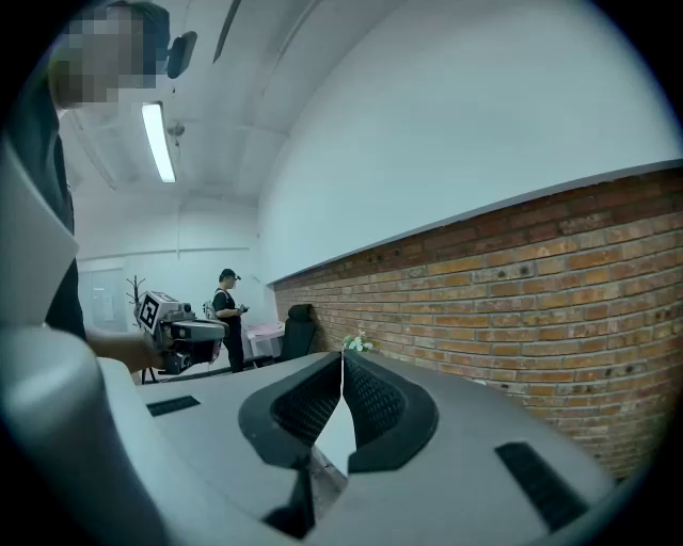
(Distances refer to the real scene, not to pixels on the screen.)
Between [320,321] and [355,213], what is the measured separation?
105.8 centimetres

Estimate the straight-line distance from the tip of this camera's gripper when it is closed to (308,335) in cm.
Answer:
142.3

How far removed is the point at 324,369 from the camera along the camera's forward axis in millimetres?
82

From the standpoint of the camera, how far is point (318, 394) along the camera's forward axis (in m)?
0.072

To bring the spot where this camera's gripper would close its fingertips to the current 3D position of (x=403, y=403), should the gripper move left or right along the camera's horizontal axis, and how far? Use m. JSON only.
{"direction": "right", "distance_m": 0.030}

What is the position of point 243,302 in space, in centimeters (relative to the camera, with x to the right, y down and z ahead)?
(-167.6, 50.5, 243.4)

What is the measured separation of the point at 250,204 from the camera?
2764mm

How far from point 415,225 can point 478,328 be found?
499mm

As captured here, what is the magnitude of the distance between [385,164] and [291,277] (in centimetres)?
167.1

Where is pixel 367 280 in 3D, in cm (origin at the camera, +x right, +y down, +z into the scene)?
(14.8, 5.5, 100.5)

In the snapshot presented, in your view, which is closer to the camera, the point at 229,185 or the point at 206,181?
the point at 206,181

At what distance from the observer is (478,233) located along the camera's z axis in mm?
518

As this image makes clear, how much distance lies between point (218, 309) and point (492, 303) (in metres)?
2.508

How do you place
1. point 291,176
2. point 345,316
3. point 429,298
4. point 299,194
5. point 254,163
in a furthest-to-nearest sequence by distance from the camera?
point 254,163, point 291,176, point 299,194, point 345,316, point 429,298

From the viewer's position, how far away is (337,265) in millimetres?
1235

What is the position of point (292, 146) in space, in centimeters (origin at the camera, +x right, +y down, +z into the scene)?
(-56.3, -138.8, 147.9)

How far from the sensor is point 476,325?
0.536 meters

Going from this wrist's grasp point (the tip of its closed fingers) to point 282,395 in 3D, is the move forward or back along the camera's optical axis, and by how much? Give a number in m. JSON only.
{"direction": "back", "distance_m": 0.056}

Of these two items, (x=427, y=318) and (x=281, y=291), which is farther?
(x=281, y=291)

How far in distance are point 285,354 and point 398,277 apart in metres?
1.376

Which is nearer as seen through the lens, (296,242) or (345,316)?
(345,316)

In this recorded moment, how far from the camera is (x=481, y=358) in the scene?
50.6 cm

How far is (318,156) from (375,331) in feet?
4.386

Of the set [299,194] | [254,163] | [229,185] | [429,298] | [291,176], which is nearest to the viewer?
[429,298]

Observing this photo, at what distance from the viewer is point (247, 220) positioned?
2.691m

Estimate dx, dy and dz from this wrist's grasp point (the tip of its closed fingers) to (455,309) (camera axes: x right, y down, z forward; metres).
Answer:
(0.486, 0.110, 0.503)

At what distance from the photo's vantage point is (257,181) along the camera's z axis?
2350 mm
